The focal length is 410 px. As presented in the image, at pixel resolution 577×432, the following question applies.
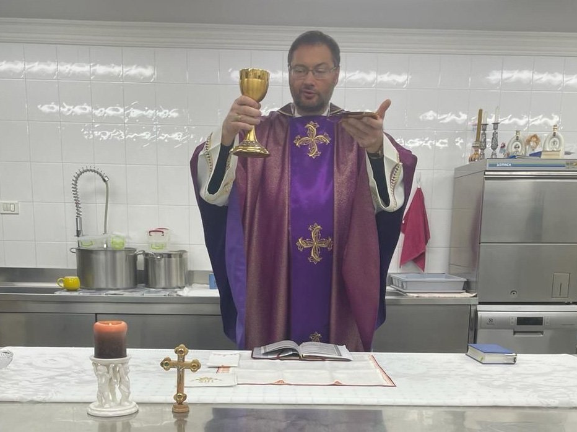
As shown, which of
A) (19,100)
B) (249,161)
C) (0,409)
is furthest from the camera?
(19,100)

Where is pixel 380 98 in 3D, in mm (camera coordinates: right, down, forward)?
(605, -775, 2698)

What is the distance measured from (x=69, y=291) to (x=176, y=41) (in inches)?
65.5

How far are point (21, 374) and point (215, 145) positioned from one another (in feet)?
2.63

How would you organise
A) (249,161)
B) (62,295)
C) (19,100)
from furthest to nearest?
(19,100)
(62,295)
(249,161)

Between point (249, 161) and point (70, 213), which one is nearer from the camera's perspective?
point (249, 161)

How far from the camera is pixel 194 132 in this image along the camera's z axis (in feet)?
8.77

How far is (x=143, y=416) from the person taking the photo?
2.57 feet

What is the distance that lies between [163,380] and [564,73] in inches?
121

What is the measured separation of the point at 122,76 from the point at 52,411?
2.31 m

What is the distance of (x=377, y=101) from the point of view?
2708mm

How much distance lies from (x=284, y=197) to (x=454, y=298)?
134 cm

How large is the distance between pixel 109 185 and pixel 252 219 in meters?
1.60

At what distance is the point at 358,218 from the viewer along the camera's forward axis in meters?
1.43

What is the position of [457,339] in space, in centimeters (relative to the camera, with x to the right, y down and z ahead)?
(95, 70, 231)

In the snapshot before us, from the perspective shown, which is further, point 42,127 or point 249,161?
point 42,127

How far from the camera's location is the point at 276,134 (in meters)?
1.56

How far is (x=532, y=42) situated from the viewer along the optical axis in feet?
8.83

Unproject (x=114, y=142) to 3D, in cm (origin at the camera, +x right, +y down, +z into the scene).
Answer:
(-113, -48, 265)

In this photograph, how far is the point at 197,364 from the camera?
80cm

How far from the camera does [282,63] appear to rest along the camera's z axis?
2.65m

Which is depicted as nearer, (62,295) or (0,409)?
(0,409)

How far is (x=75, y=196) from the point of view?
2.58 metres
